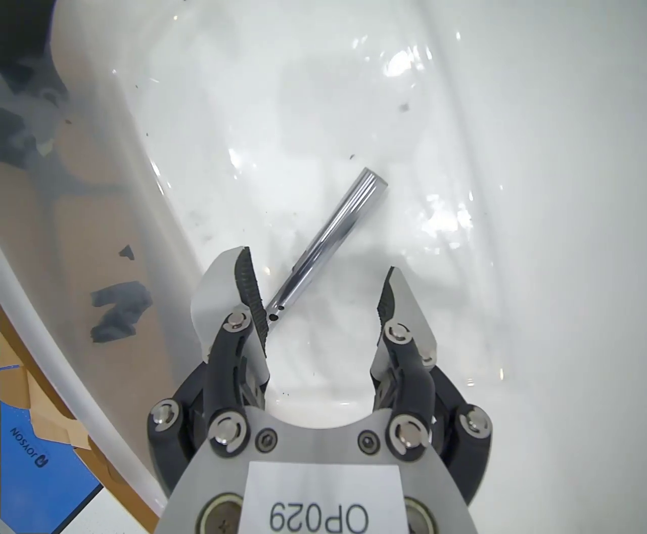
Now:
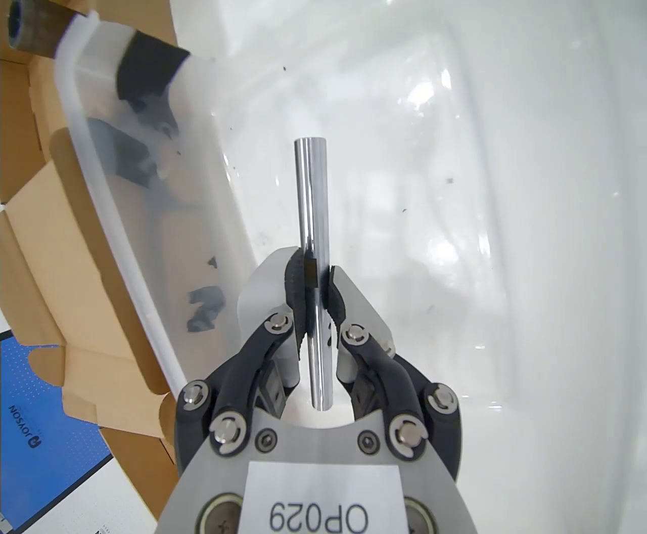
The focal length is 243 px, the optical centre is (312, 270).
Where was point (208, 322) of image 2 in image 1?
[125, 327]
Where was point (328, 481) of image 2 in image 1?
on the gripper
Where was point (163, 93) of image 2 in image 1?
[44, 53]
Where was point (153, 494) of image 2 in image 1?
[143, 508]
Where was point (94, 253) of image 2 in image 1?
out of view
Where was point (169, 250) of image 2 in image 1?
[58, 243]
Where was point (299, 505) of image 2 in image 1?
on the gripper
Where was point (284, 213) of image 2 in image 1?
[214, 184]
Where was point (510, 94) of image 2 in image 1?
out of view
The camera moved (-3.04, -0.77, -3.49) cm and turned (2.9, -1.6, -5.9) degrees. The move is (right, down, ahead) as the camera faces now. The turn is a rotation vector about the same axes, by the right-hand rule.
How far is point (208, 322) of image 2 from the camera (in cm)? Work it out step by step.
Match in image 1: (125, 327)
Lens distortion: too large to triangulate
Depth ≈ 16.4 cm
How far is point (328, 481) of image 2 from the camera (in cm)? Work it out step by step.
Match in image 1: it moves with the camera, so can't triangulate
Depth ≈ 5.3 cm
